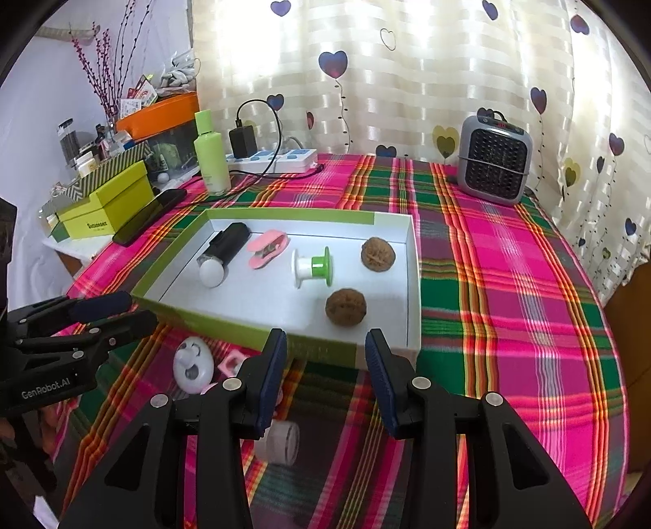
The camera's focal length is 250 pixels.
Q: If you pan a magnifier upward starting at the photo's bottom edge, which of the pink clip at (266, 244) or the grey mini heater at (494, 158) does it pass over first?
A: The pink clip.
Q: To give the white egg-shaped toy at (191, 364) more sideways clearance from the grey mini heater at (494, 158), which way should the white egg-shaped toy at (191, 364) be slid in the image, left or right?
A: Left.
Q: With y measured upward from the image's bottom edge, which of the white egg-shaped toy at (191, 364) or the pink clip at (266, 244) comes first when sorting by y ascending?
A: The white egg-shaped toy.
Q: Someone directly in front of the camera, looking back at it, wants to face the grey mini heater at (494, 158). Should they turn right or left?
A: Left.
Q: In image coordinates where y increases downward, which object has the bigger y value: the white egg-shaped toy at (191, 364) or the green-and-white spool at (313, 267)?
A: The white egg-shaped toy.
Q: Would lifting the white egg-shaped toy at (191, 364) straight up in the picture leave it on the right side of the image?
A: No.
